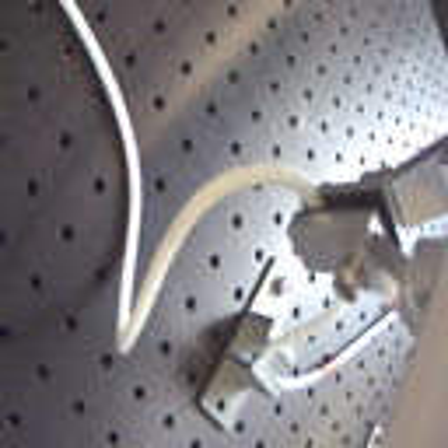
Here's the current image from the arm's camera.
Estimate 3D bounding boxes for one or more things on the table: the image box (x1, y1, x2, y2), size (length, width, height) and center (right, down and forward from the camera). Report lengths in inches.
- gray metal bracket: [200, 256, 304, 430]; [4.1, 1.2, 1.1]; [1.1, 2.1, 9.1] in

